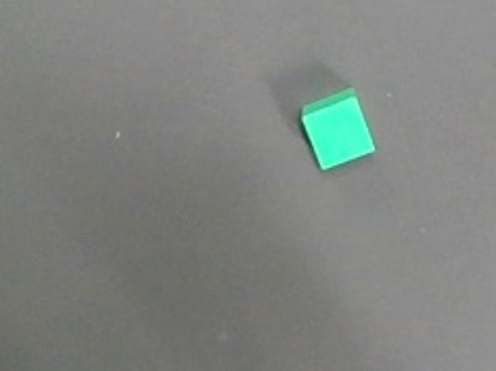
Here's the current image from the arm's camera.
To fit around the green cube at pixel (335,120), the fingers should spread 4 cm.
